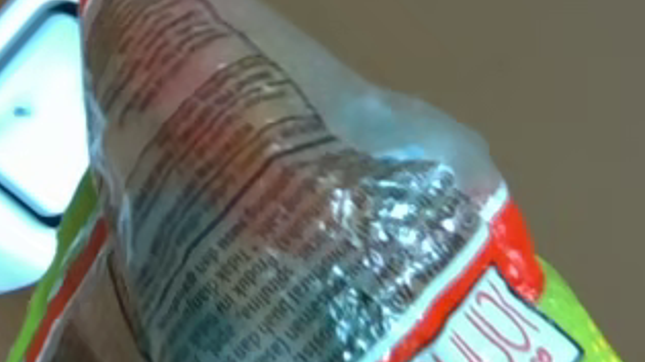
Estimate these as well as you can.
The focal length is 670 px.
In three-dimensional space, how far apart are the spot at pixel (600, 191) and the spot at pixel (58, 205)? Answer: Roughly 10.5in.
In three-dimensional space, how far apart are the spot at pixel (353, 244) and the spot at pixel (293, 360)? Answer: Roughly 0.6in.
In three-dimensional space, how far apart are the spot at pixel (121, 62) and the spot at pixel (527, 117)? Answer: Roughly 11.4in.
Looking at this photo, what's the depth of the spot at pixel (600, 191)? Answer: Its depth is about 14.5in.
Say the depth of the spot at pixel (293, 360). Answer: I'd say 3.0in.
